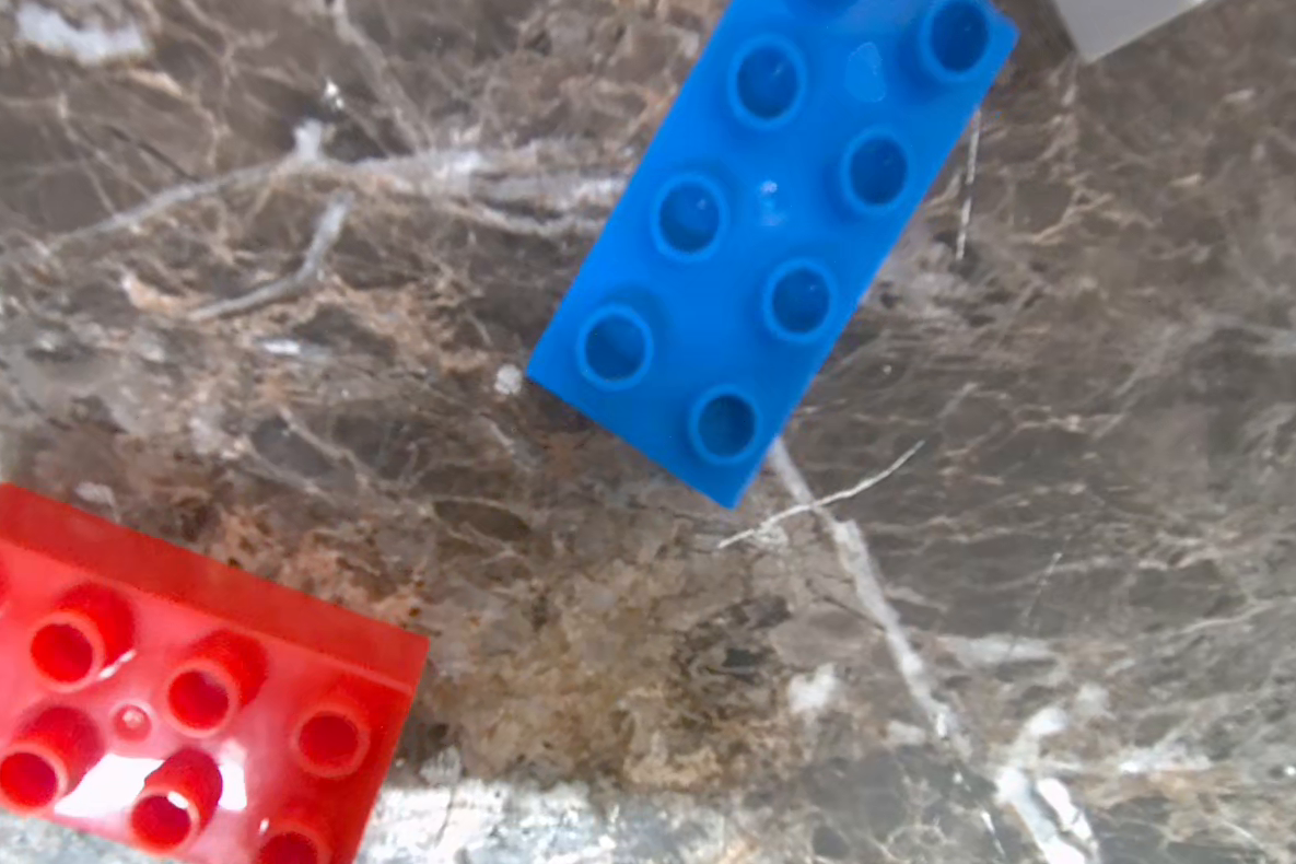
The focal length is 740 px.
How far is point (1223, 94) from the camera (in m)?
0.111
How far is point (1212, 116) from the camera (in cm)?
11.1
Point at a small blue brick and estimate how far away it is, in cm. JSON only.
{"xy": [860, 48], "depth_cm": 8.7}
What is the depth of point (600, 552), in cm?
11.5
